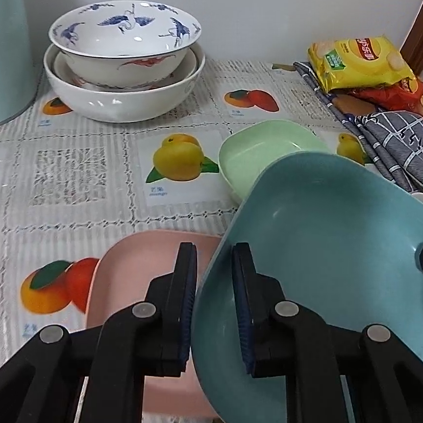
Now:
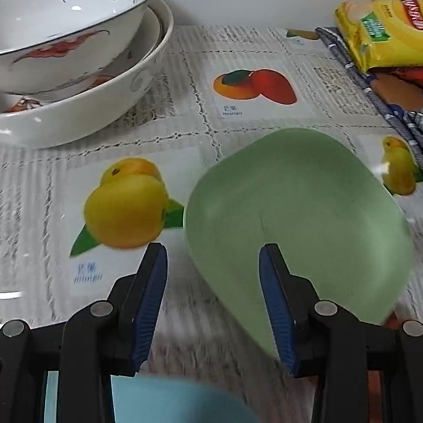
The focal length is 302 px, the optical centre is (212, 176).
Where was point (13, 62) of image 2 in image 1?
[122, 64]
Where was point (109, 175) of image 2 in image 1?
[166, 141]
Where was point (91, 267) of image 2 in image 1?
[160, 189]
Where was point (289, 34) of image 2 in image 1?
[274, 67]
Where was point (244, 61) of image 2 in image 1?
[243, 84]
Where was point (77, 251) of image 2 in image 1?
[150, 180]
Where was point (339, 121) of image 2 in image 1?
[308, 123]
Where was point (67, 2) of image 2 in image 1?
[127, 33]
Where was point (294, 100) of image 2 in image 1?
[277, 109]
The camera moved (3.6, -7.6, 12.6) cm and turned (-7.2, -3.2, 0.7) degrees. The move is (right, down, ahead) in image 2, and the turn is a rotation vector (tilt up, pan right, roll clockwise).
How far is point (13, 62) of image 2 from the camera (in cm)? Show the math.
Same point in image 1: (122, 64)
Lens distortion: too large to triangulate
Estimated depth ≈ 13.2 cm
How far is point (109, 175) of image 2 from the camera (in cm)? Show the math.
Same point in image 1: (166, 141)
Lens distortion: too large to triangulate
Estimated depth ≈ 19.5 cm
